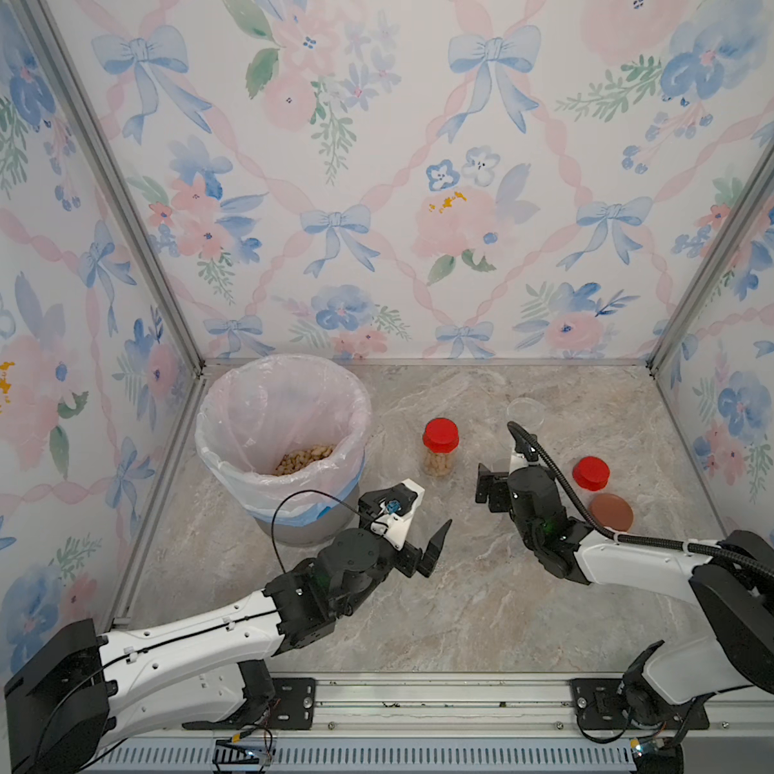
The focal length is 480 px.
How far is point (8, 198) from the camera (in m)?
0.662
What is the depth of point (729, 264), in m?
1.007
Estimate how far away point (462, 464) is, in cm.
104.2
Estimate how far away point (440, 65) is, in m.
0.780
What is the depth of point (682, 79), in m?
0.787
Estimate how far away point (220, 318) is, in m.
1.165
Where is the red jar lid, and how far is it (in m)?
(591, 473), 1.013 m
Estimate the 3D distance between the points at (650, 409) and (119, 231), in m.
1.209
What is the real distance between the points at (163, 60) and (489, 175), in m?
0.576
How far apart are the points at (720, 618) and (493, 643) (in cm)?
43.5
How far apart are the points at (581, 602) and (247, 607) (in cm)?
60.5
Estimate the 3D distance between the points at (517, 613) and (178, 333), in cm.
96.8
